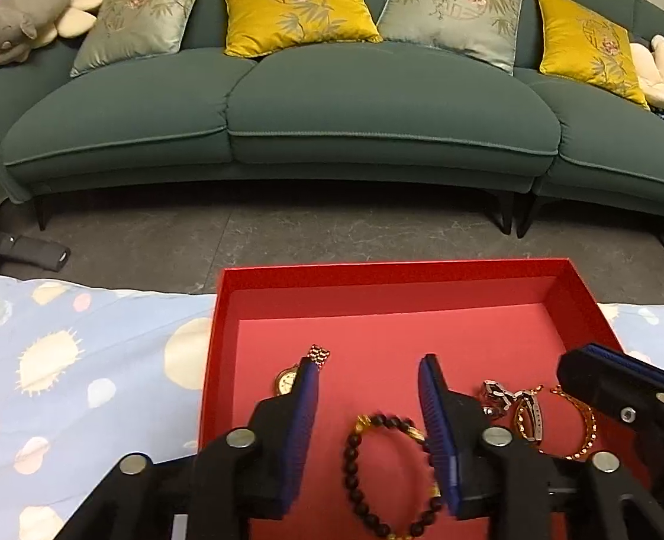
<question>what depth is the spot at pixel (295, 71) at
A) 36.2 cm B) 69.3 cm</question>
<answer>B</answer>
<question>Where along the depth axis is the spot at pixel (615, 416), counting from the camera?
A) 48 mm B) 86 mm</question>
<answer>B</answer>
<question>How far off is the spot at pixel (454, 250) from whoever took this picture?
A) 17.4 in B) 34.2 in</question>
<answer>B</answer>
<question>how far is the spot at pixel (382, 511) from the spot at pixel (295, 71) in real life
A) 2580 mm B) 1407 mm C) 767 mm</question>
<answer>C</answer>
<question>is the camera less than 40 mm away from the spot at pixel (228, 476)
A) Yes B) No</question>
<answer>B</answer>
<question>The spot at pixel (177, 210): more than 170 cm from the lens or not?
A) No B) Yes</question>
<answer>A</answer>
